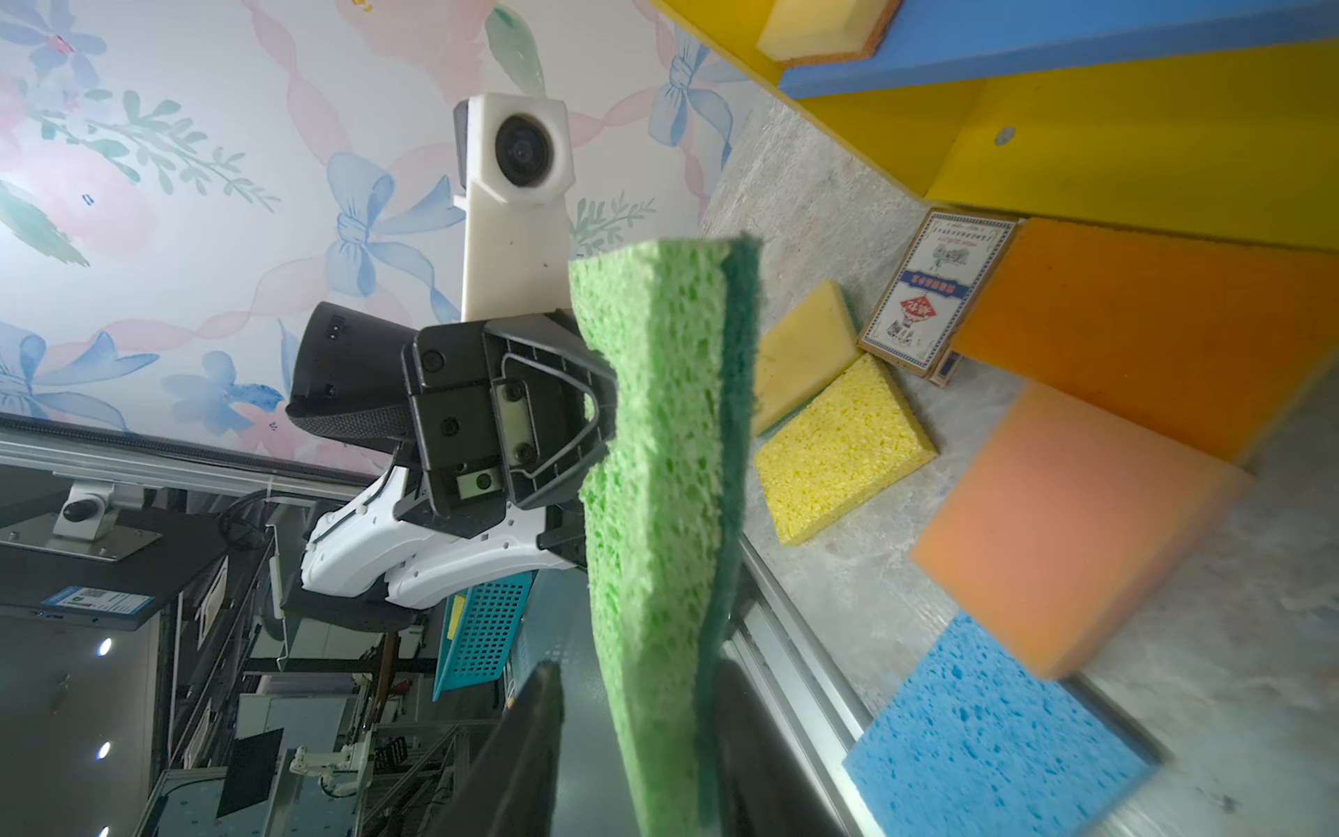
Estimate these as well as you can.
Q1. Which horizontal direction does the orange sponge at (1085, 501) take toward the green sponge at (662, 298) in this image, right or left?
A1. left

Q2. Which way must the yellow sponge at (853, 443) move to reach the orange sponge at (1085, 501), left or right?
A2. right

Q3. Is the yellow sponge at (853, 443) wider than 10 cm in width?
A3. No

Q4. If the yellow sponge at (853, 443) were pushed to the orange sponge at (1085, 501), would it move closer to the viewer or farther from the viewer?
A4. closer

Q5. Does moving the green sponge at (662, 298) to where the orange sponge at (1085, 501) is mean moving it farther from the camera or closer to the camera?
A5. farther

